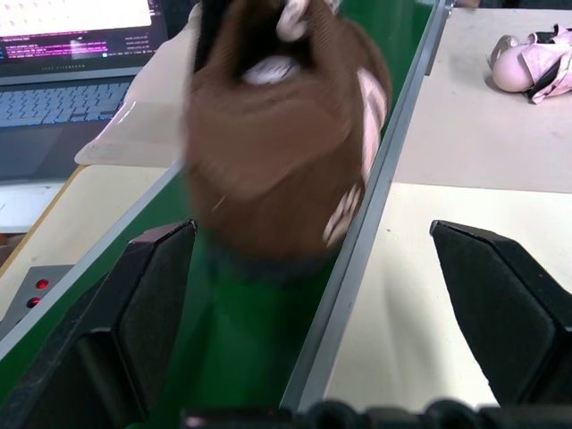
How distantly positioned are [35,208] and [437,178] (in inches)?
14.24

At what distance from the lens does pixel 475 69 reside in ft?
1.209

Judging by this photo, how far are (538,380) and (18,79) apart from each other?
25.57 inches

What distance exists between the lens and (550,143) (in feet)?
0.912

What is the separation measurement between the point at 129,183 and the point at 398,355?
208 millimetres

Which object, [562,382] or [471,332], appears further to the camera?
[471,332]

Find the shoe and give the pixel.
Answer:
(278, 133)

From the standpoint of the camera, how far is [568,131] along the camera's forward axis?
28.9cm

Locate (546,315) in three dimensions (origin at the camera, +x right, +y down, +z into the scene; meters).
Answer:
(0.047, 0.018, 0.063)

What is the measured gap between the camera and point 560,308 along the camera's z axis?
62 mm

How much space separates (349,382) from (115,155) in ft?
0.805

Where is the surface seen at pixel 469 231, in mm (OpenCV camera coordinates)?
(48, 4, 90)

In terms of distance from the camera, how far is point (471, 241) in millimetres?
87

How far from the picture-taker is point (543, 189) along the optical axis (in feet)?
0.790

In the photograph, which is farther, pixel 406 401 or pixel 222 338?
pixel 406 401

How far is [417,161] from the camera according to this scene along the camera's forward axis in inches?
10.32

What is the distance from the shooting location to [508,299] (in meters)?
0.072

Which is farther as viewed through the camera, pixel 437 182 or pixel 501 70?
pixel 501 70
